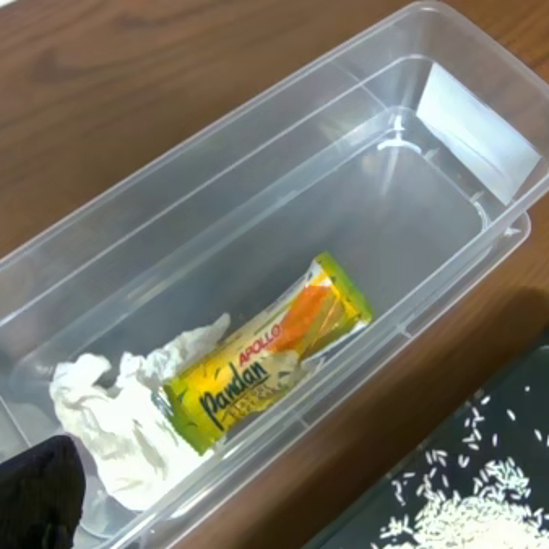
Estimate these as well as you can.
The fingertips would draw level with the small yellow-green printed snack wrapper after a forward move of 18.0 cm.
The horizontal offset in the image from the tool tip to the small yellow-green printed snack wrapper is 5.1 cm left.
